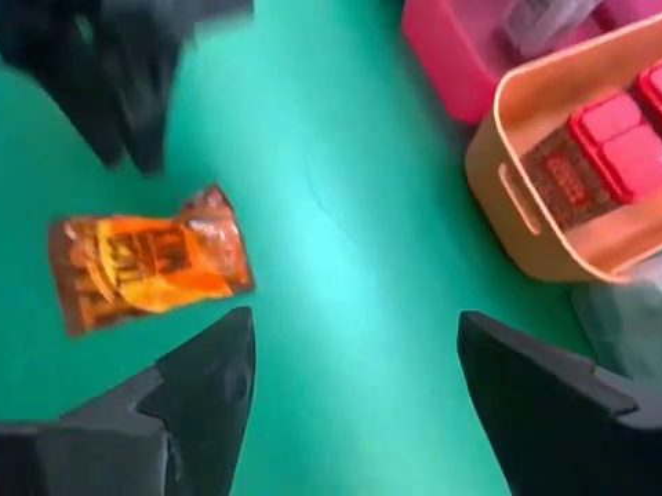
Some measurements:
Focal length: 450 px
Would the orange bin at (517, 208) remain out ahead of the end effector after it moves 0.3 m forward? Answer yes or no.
no
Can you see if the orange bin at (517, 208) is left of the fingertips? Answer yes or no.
no
